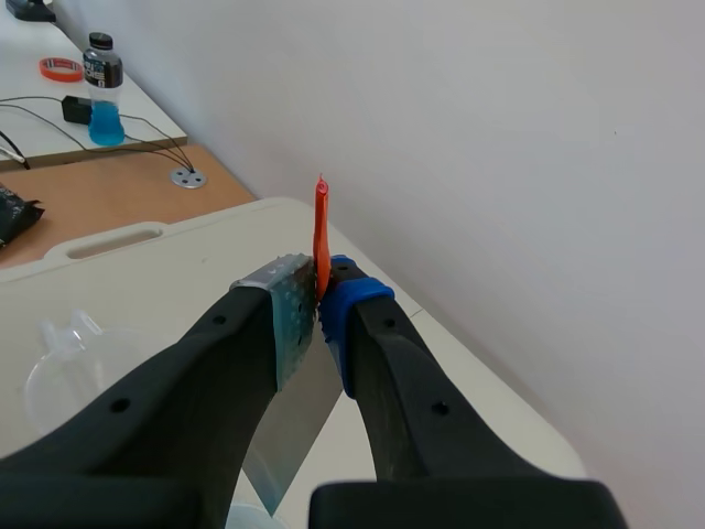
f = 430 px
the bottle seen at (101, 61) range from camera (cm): 81.3
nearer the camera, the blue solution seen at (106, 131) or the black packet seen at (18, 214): black packet
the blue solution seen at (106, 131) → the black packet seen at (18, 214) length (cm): 30.9
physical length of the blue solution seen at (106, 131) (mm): 92
